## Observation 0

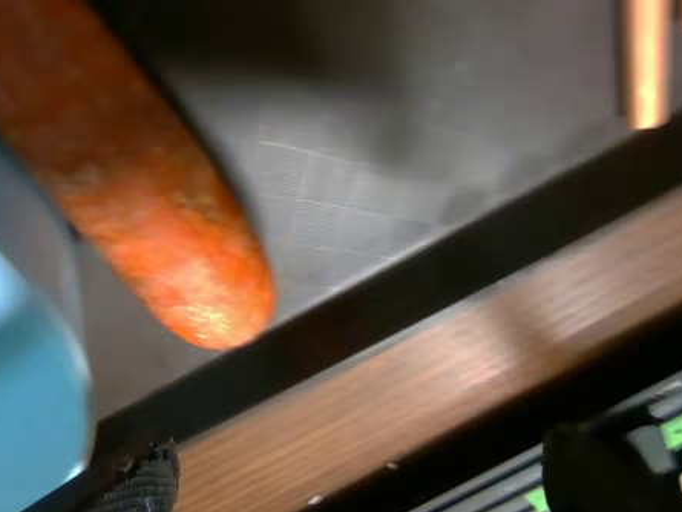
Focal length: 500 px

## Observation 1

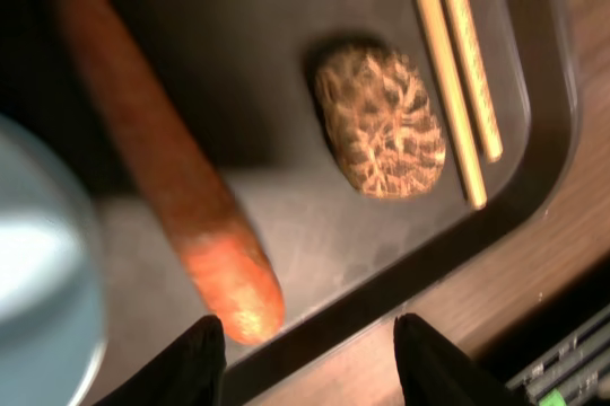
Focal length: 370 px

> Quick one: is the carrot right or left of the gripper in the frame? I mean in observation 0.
left
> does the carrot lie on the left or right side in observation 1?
left
